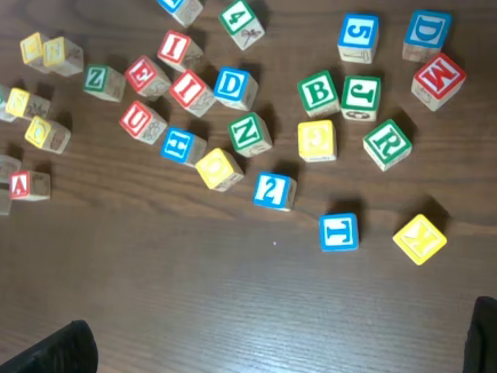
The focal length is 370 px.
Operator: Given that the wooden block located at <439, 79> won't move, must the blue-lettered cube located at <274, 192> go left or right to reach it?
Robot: right
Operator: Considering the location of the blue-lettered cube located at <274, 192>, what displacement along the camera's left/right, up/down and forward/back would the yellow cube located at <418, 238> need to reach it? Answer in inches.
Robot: left: 4.5 / up: 1.5 / forward: 1.5
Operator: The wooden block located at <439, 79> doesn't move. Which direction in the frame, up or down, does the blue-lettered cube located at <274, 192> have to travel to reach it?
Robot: up
